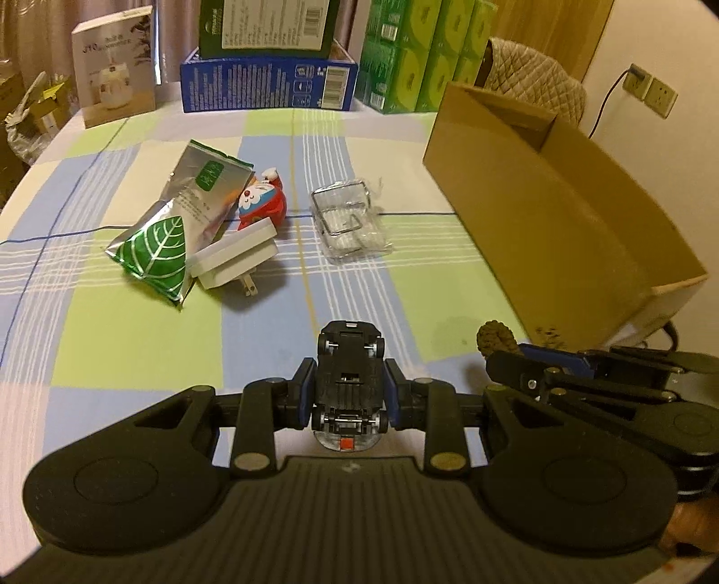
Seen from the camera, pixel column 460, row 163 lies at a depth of 35.8 cm.
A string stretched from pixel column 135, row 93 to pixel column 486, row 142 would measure 52.8 cm.
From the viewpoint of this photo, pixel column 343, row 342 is 15.8 cm away.
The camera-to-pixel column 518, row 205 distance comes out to 27.5 cm.
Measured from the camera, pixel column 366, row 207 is 32.0 cm away.
